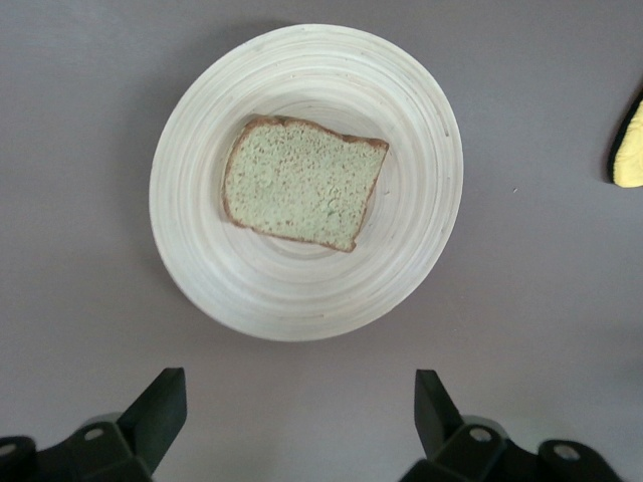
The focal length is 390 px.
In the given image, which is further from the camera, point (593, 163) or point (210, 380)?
point (593, 163)

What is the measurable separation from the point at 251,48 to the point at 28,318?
320 mm

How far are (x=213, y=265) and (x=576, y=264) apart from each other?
52.0cm

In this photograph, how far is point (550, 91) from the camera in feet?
1.463

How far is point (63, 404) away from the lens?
406 millimetres

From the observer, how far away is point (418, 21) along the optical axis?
1.223ft

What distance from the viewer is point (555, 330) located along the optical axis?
61.8cm

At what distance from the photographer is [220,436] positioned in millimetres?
488

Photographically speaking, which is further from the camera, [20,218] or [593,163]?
[593,163]

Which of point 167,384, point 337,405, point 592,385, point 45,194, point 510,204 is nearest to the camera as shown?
point 167,384

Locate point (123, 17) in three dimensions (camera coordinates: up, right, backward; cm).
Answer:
(17.7, -15.7, -30.0)

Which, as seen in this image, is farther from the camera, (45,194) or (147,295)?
(147,295)

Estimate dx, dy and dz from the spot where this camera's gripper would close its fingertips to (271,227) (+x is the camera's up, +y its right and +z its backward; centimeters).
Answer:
(7.9, -4.0, -20.7)

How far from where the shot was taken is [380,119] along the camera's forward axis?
37.5cm

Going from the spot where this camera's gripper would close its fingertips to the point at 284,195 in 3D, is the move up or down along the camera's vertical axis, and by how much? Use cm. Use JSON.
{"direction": "up", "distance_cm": 10.9}

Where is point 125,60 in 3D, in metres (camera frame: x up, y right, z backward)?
(0.149, -0.161, -0.311)

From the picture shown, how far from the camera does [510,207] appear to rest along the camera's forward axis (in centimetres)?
49.4

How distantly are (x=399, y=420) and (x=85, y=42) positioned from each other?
58.8 centimetres

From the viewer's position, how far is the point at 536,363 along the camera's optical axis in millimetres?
636

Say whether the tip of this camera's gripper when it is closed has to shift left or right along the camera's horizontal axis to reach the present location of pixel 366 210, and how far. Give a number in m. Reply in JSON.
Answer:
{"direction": "right", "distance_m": 0.053}

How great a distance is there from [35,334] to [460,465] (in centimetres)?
41.7

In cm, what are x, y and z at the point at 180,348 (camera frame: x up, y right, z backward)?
(-11.4, -15.9, -42.6)

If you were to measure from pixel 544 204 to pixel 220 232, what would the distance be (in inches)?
16.30

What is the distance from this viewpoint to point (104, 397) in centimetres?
41.8

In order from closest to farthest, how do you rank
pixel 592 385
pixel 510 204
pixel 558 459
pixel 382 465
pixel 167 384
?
pixel 558 459 < pixel 167 384 < pixel 510 204 < pixel 382 465 < pixel 592 385

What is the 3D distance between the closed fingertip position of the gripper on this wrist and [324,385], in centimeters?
36.6

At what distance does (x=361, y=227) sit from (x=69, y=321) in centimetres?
30.6
